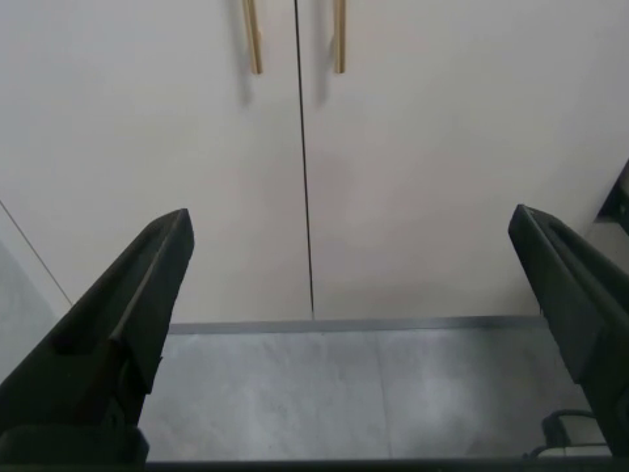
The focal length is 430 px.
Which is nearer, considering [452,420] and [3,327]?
[3,327]

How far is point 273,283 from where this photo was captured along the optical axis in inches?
25.32

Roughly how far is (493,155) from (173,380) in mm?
623

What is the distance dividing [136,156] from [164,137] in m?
0.045

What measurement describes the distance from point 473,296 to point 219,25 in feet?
1.741

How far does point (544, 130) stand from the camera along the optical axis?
47.0 cm

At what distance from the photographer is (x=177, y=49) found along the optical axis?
402 millimetres

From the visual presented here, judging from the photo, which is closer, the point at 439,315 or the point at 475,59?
the point at 475,59

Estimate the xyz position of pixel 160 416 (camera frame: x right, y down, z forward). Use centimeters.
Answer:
(-25.5, 29.8, 70.3)

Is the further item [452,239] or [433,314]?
[433,314]

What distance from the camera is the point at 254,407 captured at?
0.713 m

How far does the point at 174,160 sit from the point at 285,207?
0.142m

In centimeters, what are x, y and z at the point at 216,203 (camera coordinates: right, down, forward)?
(-12.2, -4.1, 53.5)

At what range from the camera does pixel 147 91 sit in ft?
1.416

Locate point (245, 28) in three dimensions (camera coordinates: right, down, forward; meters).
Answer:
(-0.058, -0.176, 0.362)

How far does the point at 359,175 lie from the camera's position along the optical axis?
1.671 ft

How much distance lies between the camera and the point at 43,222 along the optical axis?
553 mm

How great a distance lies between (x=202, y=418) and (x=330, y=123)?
0.525 m

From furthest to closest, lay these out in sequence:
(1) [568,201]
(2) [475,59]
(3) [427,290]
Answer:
1. (3) [427,290]
2. (1) [568,201]
3. (2) [475,59]

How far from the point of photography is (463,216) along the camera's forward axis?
0.559 m

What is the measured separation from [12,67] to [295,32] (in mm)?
277

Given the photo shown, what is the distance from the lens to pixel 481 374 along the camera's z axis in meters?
0.743

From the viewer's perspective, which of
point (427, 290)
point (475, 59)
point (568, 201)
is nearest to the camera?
point (475, 59)
